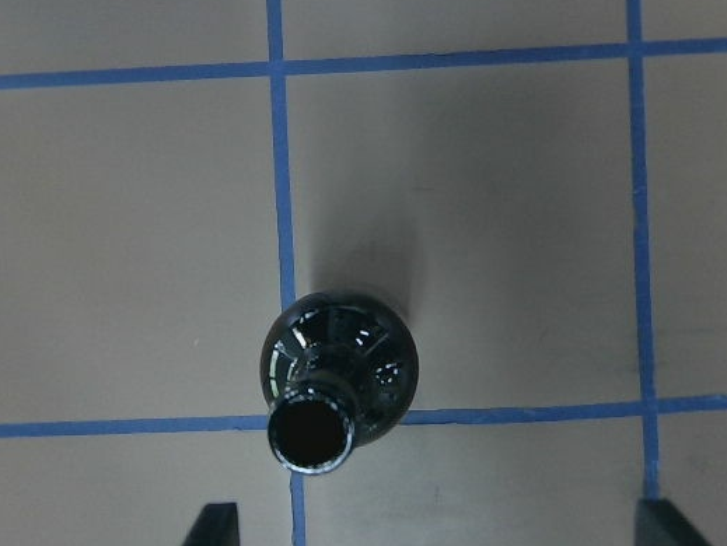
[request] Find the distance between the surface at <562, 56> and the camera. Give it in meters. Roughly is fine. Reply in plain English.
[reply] In camera coordinates, the surface at <562, 56> has a depth of 0.42 meters.
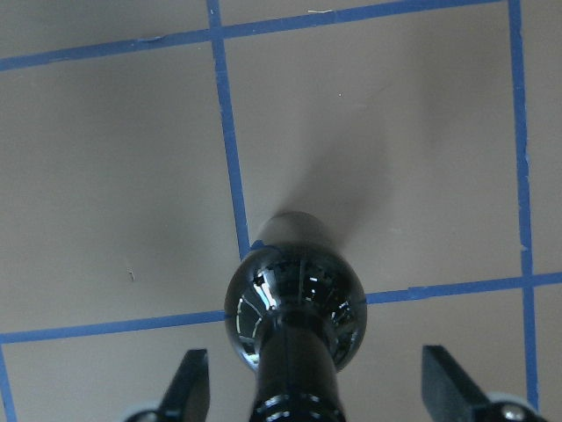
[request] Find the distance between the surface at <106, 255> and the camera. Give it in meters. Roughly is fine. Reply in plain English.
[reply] In camera coordinates, the surface at <106, 255> has a depth of 0.36 meters.
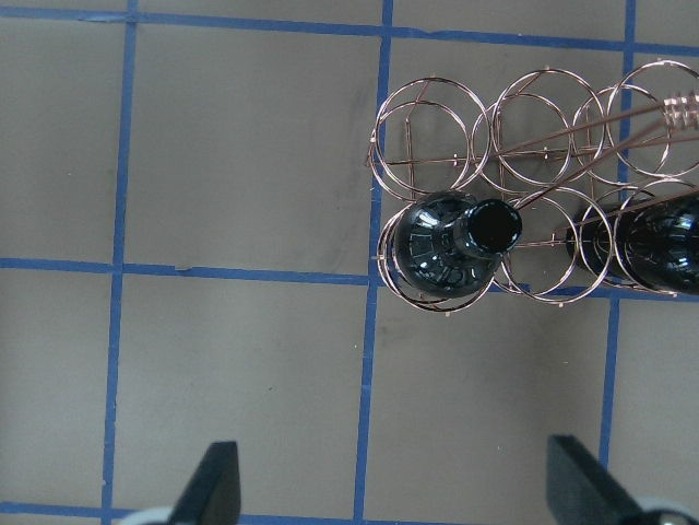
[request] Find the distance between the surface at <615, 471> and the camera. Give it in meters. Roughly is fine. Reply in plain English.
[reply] In camera coordinates, the surface at <615, 471> has a depth of 0.49 meters.
